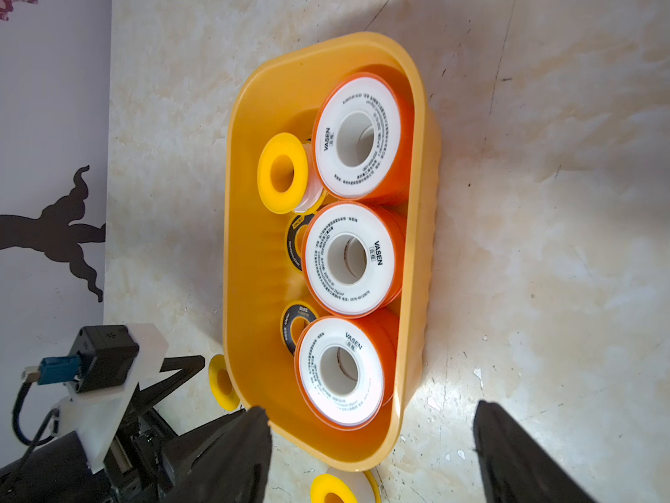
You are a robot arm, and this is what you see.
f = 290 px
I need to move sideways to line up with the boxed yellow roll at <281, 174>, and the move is 7.8 cm to the left.
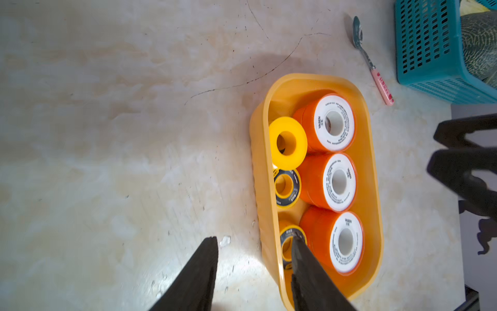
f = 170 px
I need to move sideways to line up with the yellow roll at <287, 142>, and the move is 4.6 cm to the right.
